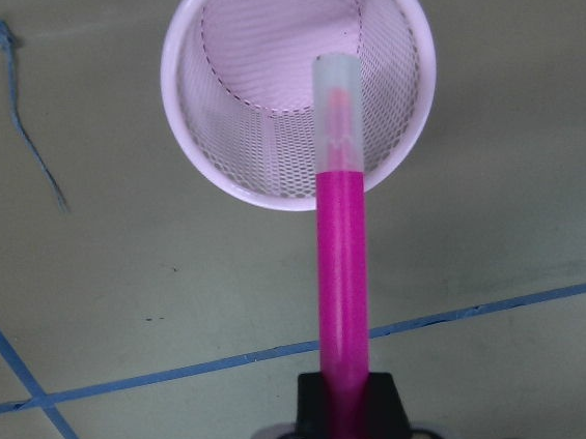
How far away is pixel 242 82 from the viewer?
0.246 m

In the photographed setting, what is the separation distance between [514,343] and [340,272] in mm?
300

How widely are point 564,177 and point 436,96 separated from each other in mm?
107

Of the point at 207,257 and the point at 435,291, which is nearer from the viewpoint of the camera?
the point at 207,257

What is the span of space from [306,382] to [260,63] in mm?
162

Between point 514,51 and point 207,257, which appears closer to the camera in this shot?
point 514,51

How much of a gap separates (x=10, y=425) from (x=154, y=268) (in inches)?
7.63

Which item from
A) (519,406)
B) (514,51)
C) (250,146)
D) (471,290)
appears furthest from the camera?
(519,406)

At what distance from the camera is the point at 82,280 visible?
31.2 centimetres

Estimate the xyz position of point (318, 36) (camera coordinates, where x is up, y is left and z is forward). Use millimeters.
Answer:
(89, -13, 237)

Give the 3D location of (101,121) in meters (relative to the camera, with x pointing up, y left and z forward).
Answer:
(0.052, 0.101, 0.260)

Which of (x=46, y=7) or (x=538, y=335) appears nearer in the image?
(x=46, y=7)

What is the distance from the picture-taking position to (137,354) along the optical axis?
35.1 cm

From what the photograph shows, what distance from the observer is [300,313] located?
1.127ft

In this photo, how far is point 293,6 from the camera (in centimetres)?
22.7

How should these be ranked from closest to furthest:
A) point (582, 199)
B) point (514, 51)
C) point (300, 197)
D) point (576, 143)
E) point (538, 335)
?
point (300, 197)
point (514, 51)
point (576, 143)
point (582, 199)
point (538, 335)

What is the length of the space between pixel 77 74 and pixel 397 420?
222 mm

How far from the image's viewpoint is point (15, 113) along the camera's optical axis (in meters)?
0.253

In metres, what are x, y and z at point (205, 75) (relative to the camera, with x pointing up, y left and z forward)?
(0.064, 0.039, 0.218)

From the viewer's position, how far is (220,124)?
0.665 ft

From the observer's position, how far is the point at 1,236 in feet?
0.955

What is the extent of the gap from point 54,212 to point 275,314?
15.6 centimetres

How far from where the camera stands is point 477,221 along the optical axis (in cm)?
31.3
